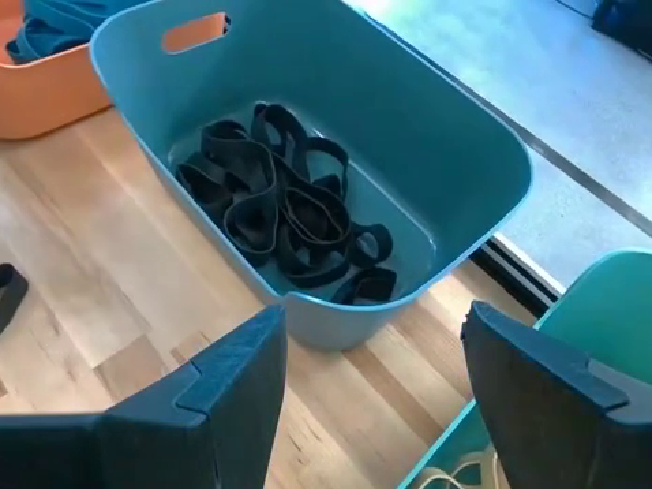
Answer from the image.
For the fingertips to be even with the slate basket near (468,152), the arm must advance 231 millimetres.
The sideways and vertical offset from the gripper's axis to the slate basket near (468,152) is 83 millimetres right and 6 millimetres up.
